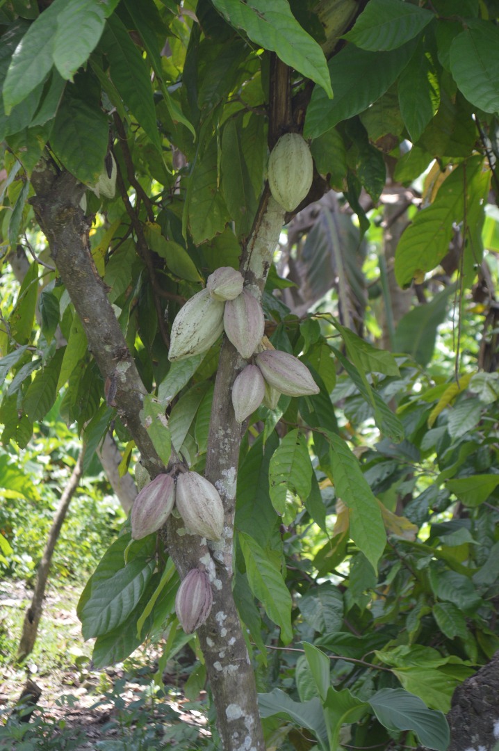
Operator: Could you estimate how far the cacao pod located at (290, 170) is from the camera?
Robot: 2044 millimetres
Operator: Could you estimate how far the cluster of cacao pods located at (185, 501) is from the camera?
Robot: 1956 millimetres
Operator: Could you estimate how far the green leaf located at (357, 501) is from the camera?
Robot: 2269 millimetres
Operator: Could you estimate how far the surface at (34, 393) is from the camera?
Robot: 2473 millimetres
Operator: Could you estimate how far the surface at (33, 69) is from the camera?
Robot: 1628 millimetres
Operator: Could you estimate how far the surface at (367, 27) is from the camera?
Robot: 1997 millimetres
